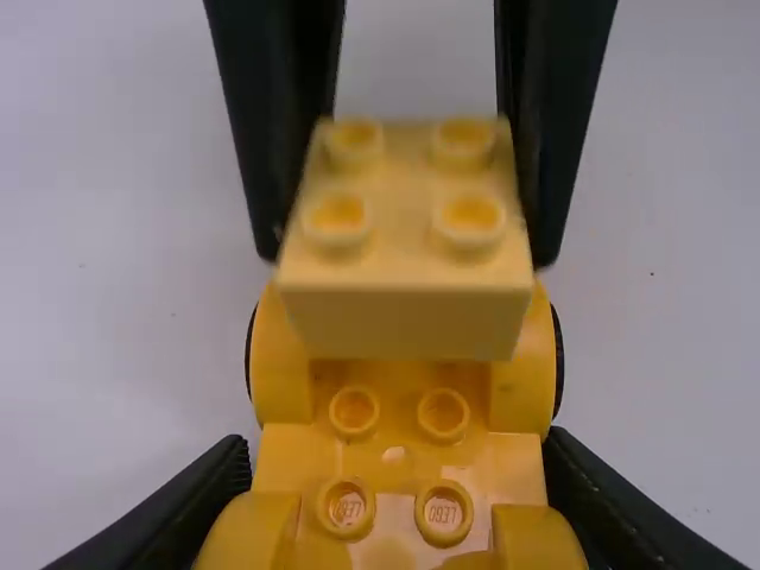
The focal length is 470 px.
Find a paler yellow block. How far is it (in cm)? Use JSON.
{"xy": [405, 254], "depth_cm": 5.7}
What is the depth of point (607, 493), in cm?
6.5
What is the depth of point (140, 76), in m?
0.19
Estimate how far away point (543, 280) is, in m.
0.13
